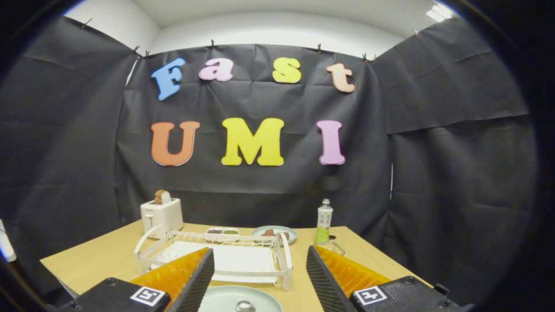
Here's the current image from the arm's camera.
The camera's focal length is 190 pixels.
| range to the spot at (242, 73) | 1105 mm. |
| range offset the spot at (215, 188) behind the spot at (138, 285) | 927 mm. |
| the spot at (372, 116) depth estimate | 1120 mm. |
